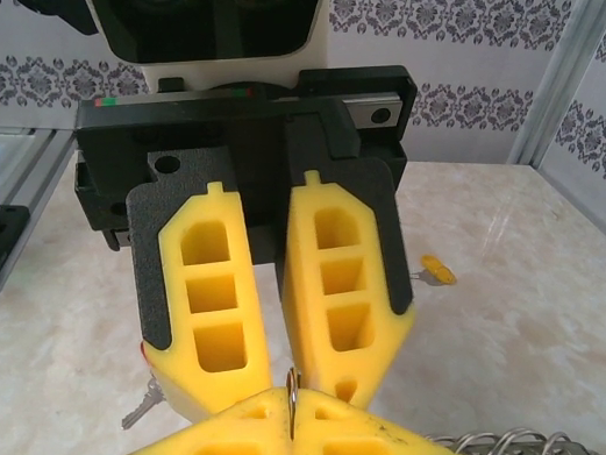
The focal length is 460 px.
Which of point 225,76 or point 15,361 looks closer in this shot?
point 225,76

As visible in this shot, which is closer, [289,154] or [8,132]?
[289,154]

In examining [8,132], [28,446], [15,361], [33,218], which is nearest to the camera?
[28,446]

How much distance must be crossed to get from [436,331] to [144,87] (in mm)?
516

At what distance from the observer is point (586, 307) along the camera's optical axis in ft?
1.590

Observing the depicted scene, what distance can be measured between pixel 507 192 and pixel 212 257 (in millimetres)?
654

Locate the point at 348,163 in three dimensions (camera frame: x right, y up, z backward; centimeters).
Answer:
(1.1, 1.6, -11.6)

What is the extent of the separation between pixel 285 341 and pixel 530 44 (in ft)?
2.000

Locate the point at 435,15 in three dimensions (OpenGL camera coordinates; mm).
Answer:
(189, 303, -665)

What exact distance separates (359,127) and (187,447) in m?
0.106

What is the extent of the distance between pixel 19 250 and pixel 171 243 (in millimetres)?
436

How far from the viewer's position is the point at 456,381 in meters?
0.387

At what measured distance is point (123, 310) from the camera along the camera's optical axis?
1.334 feet

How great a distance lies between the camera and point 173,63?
0.363 ft

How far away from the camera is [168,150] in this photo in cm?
12.1

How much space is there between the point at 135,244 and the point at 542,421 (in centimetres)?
38.1

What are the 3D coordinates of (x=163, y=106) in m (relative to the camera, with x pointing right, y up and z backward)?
(-0.036, 0.031, -0.119)

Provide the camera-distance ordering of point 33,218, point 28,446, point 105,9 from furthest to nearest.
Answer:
1. point 33,218
2. point 28,446
3. point 105,9

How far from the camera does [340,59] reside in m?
0.680

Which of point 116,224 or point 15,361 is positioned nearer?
point 116,224

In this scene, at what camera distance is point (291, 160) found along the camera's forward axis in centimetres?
11.4

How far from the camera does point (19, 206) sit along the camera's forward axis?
1.634ft

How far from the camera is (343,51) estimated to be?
0.674 m
